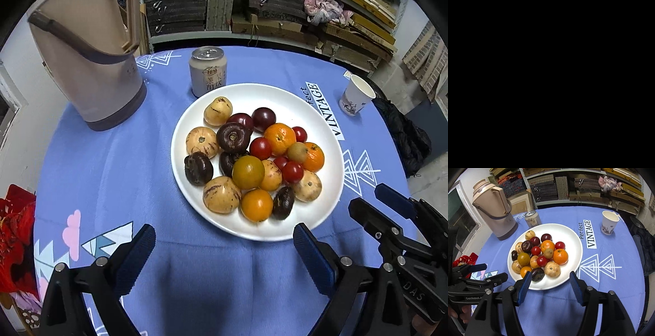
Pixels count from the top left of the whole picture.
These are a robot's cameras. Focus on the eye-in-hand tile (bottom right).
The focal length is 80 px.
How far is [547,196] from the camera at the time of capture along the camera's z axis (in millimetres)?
1023

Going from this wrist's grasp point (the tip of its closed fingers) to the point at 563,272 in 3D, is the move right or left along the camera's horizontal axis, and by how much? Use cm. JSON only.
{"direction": "right", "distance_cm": 3.7}

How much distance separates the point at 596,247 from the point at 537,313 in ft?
0.93

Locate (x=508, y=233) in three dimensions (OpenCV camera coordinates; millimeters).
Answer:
(-230, -107, 384)

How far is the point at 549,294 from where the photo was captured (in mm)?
199

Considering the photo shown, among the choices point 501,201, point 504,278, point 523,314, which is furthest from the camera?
point 501,201

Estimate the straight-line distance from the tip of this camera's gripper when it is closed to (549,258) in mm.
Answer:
95

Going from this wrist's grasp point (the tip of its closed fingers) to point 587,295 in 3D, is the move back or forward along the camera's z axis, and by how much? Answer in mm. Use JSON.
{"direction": "back", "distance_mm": 62}

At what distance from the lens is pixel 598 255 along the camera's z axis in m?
0.23

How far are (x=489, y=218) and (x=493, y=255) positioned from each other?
0.635 ft

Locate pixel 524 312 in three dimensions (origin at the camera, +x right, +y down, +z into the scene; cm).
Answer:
(-7.8, 17.6, 17.8)

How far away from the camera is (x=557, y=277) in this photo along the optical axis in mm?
212

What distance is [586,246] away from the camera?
25.7 cm

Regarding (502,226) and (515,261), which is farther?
(502,226)

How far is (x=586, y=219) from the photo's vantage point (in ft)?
1.10

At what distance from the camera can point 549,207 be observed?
117.9 centimetres

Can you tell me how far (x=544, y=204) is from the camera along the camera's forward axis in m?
1.12

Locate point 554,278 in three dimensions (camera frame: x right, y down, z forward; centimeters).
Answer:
(1.2, 7.0, 21.3)

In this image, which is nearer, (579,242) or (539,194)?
(579,242)

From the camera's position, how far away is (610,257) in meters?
0.21

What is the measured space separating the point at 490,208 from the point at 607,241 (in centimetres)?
50.9

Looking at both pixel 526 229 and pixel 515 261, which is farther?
pixel 526 229

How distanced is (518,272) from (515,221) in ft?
1.13

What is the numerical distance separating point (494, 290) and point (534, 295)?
185 millimetres

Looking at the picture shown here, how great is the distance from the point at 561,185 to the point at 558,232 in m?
1.03

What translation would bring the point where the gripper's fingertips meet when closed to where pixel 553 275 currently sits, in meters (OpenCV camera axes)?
(0.008, 0.021, 0.069)

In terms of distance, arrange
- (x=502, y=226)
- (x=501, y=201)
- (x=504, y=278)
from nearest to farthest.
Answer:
1. (x=504, y=278)
2. (x=501, y=201)
3. (x=502, y=226)
